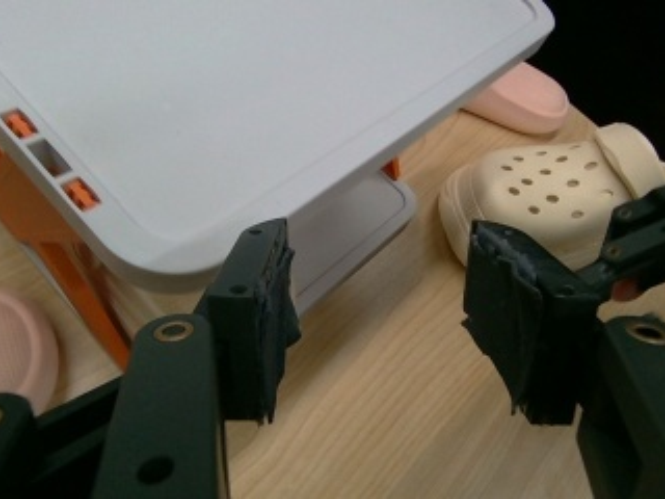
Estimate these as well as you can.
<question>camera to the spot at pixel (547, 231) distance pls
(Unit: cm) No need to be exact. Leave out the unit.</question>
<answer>31</answer>
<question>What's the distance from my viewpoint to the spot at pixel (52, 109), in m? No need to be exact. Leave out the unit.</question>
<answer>0.12</answer>
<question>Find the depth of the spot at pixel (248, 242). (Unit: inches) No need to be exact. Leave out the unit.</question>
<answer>4</answer>
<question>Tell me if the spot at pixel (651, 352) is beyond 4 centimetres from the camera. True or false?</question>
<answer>true</answer>
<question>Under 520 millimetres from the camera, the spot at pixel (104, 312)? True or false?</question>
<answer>true</answer>
